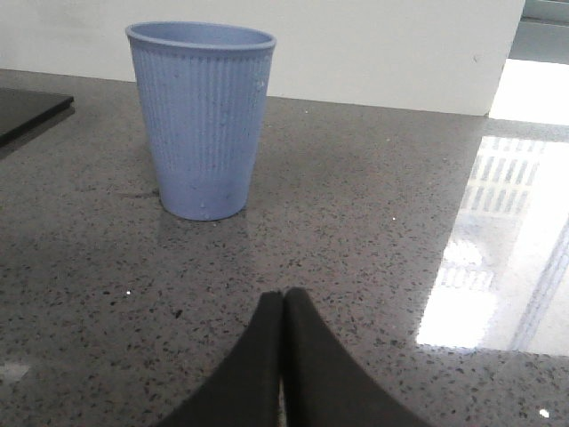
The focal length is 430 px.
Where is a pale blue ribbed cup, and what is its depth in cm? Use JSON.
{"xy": [203, 116], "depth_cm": 23.2}
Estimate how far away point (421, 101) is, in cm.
54.0
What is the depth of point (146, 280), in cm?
22.0
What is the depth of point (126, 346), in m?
0.183
